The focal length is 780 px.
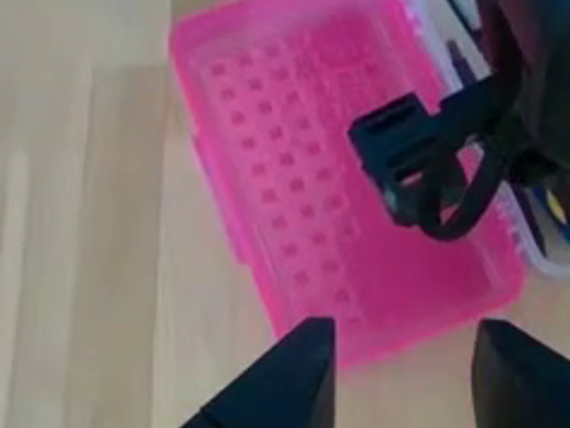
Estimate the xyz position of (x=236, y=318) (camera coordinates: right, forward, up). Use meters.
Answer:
(-0.026, 0.439, -0.059)

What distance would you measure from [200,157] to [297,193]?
0.062 m

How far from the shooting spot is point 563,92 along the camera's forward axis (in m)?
0.190

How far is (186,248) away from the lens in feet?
1.485

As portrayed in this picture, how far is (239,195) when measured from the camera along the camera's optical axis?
1.459 ft

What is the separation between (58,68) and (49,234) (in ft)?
0.344

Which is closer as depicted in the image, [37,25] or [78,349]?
[78,349]

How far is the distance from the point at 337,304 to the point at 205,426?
0.358 metres

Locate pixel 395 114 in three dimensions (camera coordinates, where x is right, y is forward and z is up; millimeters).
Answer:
(45, 314, 40)

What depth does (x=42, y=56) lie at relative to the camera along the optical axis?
49.3 cm

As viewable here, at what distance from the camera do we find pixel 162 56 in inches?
19.07

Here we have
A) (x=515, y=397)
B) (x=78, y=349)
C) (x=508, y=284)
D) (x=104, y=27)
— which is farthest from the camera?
(x=104, y=27)

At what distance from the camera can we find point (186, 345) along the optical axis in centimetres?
43.9

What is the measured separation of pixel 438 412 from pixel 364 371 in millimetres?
46

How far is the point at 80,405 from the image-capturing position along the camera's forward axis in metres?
0.437

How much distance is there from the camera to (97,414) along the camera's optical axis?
0.434 m

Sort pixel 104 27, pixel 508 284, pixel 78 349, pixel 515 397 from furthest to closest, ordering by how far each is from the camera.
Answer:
pixel 104 27 > pixel 78 349 > pixel 508 284 > pixel 515 397

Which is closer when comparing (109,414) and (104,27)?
(109,414)

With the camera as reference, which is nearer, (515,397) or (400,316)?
(515,397)

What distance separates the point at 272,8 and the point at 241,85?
49 mm

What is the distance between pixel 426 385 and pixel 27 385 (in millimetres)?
222

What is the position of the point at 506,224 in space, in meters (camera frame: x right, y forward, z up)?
(0.118, 0.407, -0.006)

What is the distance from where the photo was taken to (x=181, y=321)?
0.442 metres
